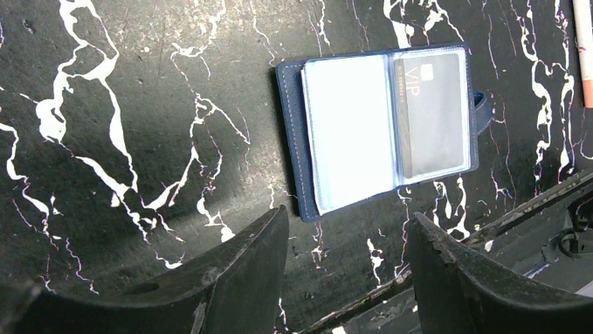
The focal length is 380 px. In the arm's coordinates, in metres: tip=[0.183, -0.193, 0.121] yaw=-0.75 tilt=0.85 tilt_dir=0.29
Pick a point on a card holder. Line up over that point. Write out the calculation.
Card holder: at (369, 146)
Where the gripper would land: (263, 172)
Offset right in the image ≈ 0.071 m
Offset up in the image ≈ 0.014 m
Image right, in the arm's axes = (cos(yaw), sin(yaw)) = (cos(-0.75), sin(-0.75)) = (0.732, -0.682)
Image up, in the arm's axes = (-sin(yaw), cos(yaw)) = (0.682, 0.732)
Move = offset right × image right + offset up × image up = 0.071 × (0.732, -0.682) + 0.014 × (0.682, 0.732) = (0.062, -0.038) m
New position = tip + move = (0.183, -0.193) + (0.062, -0.038) = (0.245, -0.231) m
Distance to move = √(0.062² + (-0.038)²) = 0.073 m
Lined up already (within 0.02 m)? 0.073 ≥ 0.02, so no
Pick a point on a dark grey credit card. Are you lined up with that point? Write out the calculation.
Dark grey credit card: at (430, 102)
Where the gripper would land: (263, 172)
Offset right in the image ≈ 0.122 m
Offset up in the image ≈ 0.044 m
Image right, in the arm's axes = (cos(yaw), sin(yaw)) = (cos(-0.75), sin(-0.75)) = (0.732, -0.682)
Image up, in the arm's axes = (-sin(yaw), cos(yaw)) = (0.682, 0.732)
Move = offset right × image right + offset up × image up = 0.122 × (0.732, -0.682) + 0.044 × (0.682, 0.732) = (0.119, -0.051) m
New position = tip + move = (0.183, -0.193) + (0.119, -0.051) = (0.302, -0.244) m
Distance to move = √(0.119² + (-0.051)²) = 0.129 m
Lined up (within 0.02 m)? 0.129 ≥ 0.02, so no
